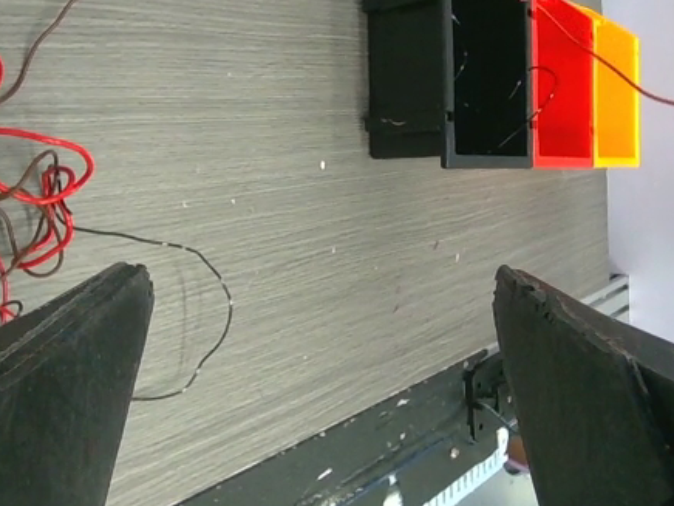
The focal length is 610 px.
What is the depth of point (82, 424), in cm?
10.6
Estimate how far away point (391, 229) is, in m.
0.486
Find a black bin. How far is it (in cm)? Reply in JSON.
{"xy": [447, 31], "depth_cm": 39.9}
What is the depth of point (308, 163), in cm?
42.2
